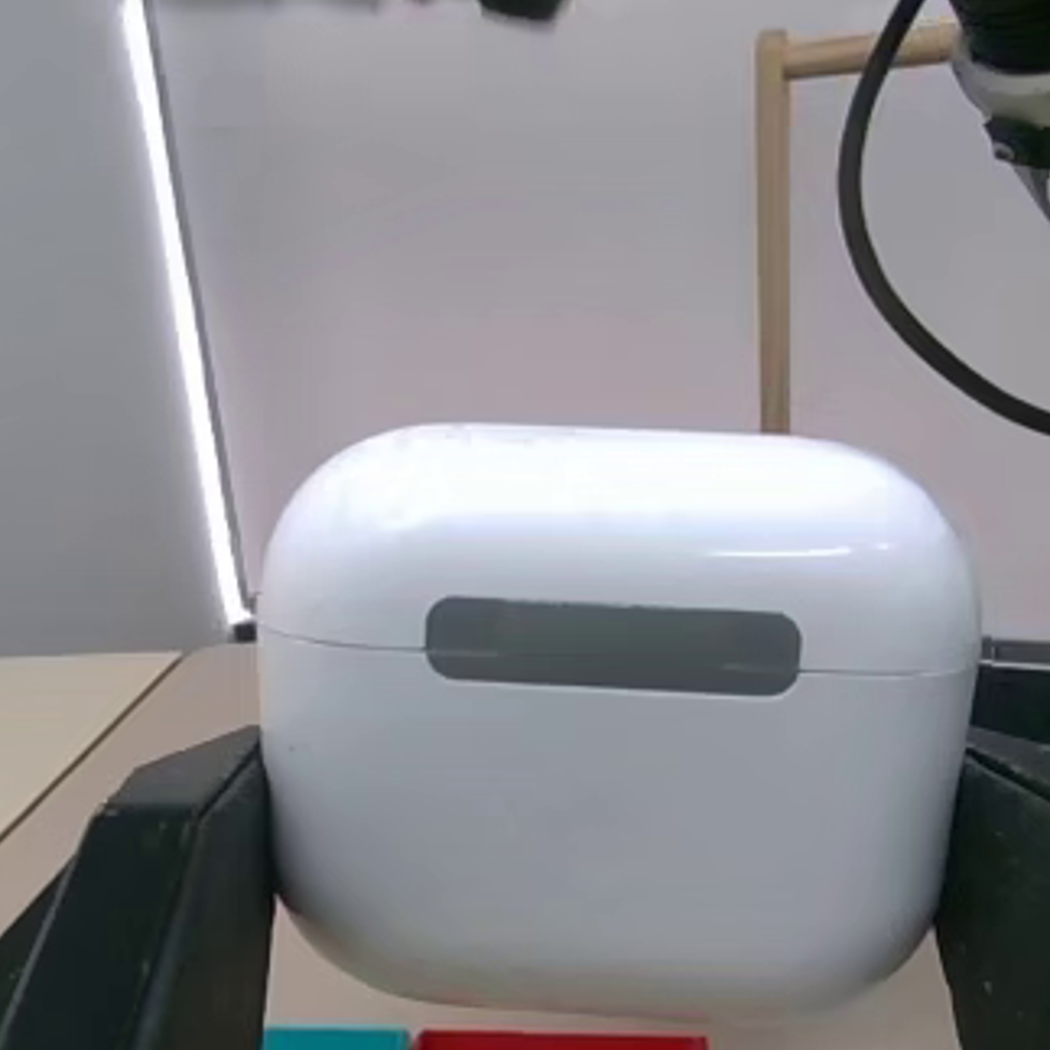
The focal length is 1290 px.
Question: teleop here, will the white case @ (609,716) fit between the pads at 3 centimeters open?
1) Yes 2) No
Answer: 2) No

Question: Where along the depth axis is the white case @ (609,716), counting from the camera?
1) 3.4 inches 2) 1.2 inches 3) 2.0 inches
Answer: 1) 3.4 inches

